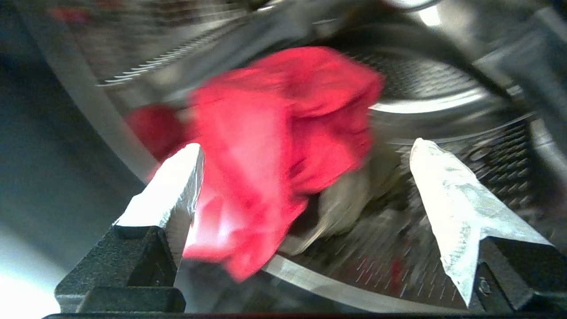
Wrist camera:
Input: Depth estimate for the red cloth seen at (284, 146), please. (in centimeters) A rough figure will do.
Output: That's 24 cm.
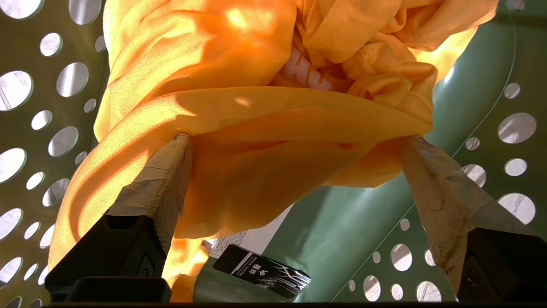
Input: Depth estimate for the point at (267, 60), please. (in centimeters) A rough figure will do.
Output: That's 13 cm.
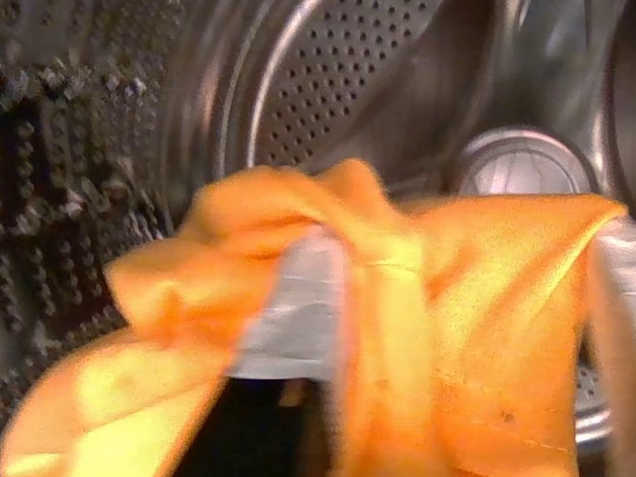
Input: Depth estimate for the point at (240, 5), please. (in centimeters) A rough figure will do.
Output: That's 45 cm.
